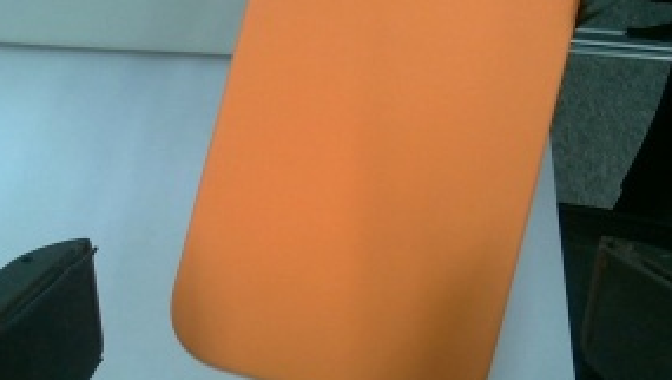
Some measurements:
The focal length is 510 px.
The photo places the case near <378, 180> at a depth of 110 millimeters.
The photo places the surface at <562, 277> at a depth of 208 millimeters.
Between the surface at <453, 93> and the surface at <156, 272>, the more distant from the lens is the surface at <156, 272>.
Of the surface at <41, 86> and the surface at <451, 86>, the more distant from the viewpoint is the surface at <41, 86>.
The estimated depth of the surface at <281, 187> from the camera is 109 millimeters.
